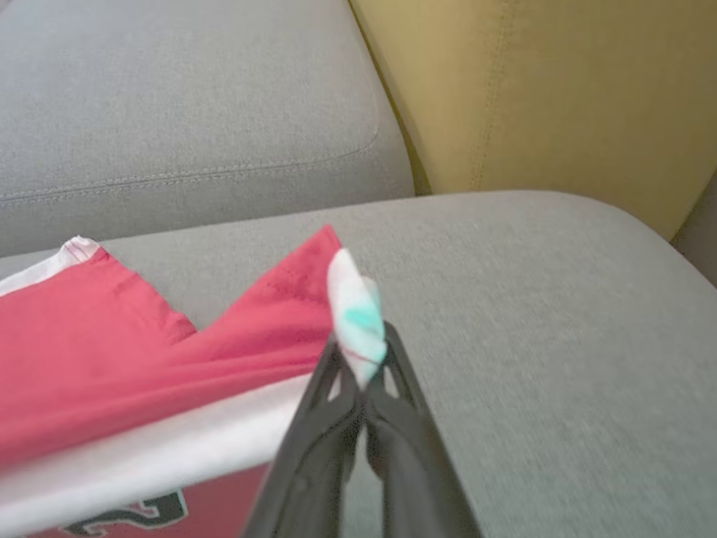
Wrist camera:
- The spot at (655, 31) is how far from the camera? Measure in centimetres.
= 37.8
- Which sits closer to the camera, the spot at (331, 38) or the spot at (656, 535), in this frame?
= spot at (656, 535)
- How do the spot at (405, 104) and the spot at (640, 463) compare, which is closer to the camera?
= spot at (640, 463)
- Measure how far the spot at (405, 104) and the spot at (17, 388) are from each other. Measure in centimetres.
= 48.2
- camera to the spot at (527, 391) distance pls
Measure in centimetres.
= 23.4
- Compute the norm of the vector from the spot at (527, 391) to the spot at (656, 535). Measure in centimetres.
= 7.7
